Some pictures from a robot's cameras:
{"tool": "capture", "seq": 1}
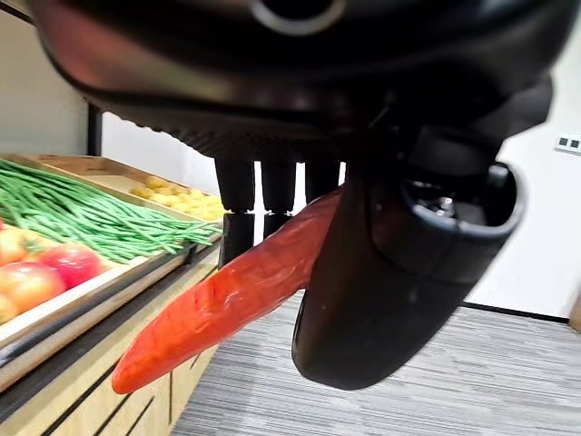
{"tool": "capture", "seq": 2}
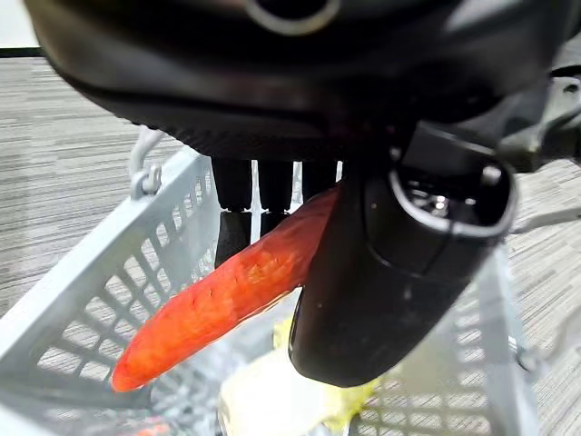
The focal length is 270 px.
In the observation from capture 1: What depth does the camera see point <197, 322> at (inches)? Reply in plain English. It's about 4 inches away.
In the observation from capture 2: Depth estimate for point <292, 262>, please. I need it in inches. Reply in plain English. It's about 3 inches away.
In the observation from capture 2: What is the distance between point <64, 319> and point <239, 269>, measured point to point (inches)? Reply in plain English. About 6 inches apart.
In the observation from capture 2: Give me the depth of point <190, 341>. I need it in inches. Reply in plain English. Close to 4 inches.
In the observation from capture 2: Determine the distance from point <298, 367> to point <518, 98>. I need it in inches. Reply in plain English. I get 4 inches.
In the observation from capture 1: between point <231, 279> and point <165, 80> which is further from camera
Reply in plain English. Point <231, 279> is more distant.
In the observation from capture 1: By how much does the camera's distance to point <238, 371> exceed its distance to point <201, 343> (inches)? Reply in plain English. 38 inches behind.
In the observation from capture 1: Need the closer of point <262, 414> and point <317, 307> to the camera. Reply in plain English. Point <317, 307> is in front.
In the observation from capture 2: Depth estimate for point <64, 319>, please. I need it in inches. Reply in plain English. It's about 6 inches away.
